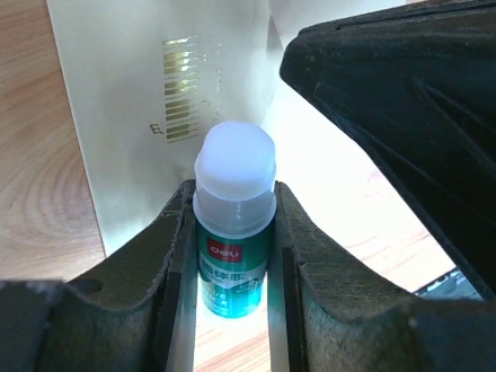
Exceeds 3 centimetres in width: the glue stick? Write 1 for yes and 0 for no.
0
